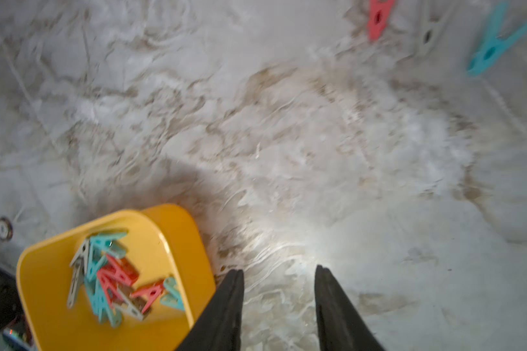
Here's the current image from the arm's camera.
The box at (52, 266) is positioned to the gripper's left.
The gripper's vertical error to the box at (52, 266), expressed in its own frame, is 6.9 inches down.
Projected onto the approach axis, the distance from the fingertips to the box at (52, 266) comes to 5.6 inches.
